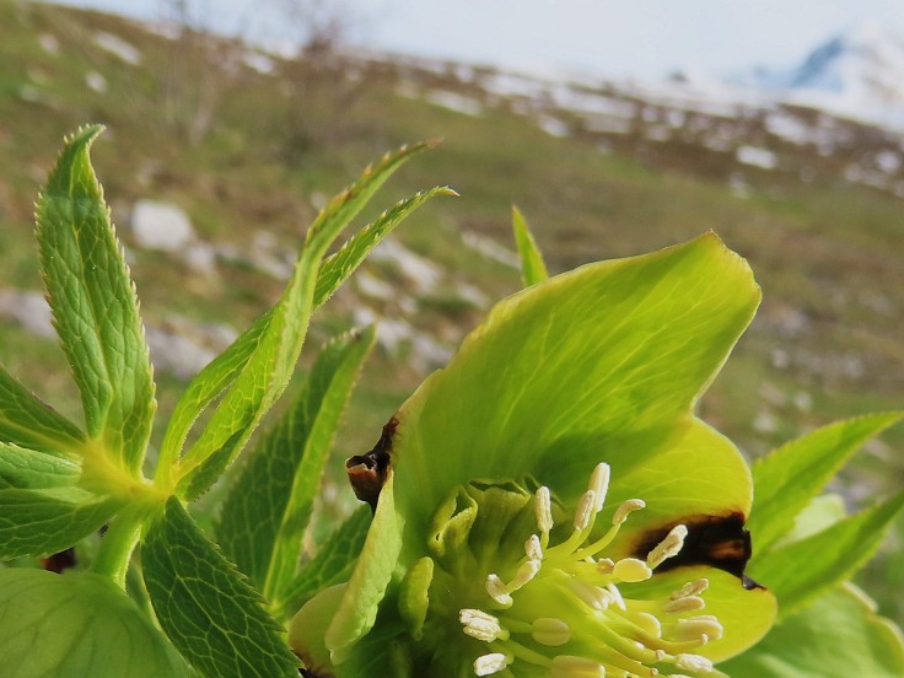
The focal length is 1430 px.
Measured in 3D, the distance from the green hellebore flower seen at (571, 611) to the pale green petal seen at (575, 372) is 2 cm.
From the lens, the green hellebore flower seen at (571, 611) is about 12 cm away.
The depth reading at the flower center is 11 cm.
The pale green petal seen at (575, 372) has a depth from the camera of 11 cm.
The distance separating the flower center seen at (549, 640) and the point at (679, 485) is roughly 2 cm.
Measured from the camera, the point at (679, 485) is 12 cm away.
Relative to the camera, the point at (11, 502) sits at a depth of 10 cm.
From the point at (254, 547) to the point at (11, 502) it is 2 cm.
